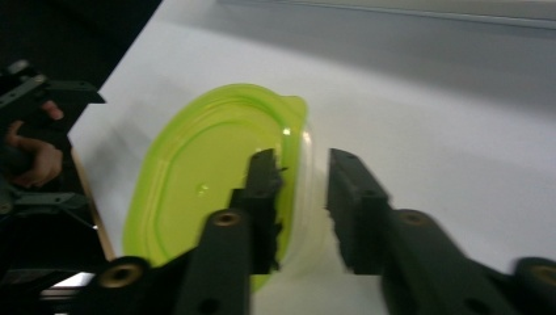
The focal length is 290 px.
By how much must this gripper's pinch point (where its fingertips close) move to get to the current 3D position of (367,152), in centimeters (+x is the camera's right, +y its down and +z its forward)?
(4.0, -0.9, 4.3)

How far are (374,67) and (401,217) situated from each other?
125mm

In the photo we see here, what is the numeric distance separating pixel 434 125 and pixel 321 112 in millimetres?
66

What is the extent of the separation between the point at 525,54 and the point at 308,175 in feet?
0.387

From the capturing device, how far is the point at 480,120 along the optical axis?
0.130m

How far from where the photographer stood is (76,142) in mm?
400

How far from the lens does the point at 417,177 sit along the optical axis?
0.136m

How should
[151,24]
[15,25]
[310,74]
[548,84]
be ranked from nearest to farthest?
[548,84] < [310,74] < [151,24] < [15,25]

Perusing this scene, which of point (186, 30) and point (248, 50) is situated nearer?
point (248, 50)

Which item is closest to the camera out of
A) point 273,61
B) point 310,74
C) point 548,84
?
point 548,84

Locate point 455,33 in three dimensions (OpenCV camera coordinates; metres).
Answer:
(0.095, -0.066, 0.151)

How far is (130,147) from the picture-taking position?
1.002 feet

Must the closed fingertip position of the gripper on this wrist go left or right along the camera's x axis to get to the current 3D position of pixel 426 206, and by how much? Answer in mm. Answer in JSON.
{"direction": "right", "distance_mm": 59}

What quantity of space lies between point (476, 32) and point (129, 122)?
332 mm

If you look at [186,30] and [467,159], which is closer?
[467,159]

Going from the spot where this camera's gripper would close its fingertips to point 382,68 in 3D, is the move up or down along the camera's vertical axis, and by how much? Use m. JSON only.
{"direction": "up", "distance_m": 0.059}

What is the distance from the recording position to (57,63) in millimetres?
982

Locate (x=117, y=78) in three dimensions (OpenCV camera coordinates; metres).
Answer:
(-0.228, -0.113, 0.404)

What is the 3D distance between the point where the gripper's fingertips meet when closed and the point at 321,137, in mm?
68

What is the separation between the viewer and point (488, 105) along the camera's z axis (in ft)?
0.427

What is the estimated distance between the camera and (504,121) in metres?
0.124

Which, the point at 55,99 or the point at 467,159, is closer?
the point at 467,159

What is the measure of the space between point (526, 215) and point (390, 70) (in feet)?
0.319

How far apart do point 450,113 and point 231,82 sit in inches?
6.75

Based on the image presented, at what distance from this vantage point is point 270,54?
23.1 cm

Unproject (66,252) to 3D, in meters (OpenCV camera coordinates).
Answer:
(-0.327, 0.148, 0.437)

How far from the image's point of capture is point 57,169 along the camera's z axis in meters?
0.299
